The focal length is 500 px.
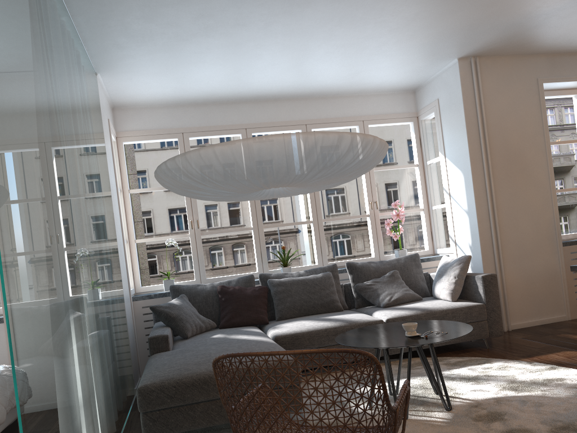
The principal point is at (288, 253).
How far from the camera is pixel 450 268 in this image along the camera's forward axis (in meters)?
4.66

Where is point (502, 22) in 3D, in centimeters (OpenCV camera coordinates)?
(183, -198, 427)

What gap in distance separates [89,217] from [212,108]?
273 centimetres

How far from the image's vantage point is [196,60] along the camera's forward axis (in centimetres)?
428

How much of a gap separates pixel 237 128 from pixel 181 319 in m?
2.32

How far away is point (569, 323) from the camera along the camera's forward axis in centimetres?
504

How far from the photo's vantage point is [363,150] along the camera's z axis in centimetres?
272

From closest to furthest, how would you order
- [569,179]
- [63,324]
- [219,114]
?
[63,324]
[219,114]
[569,179]

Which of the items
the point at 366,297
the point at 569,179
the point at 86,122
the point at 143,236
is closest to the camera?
the point at 86,122

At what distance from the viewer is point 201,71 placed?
4.53m

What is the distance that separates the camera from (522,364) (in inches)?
147

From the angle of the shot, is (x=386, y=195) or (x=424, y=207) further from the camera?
(x=386, y=195)

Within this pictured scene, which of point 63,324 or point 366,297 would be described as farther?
point 366,297

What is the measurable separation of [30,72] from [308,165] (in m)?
1.34

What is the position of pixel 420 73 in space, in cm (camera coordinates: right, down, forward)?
(140, -193, 532)

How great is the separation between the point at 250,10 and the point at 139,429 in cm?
300

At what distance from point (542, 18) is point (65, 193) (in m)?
4.13

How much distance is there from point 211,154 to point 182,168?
23 centimetres

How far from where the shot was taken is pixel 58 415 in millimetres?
1905

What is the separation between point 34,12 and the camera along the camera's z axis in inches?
90.7

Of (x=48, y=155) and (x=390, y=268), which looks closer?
(x=48, y=155)

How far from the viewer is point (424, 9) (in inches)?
151

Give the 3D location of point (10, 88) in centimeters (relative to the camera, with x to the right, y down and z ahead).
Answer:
(-100, -60, 180)
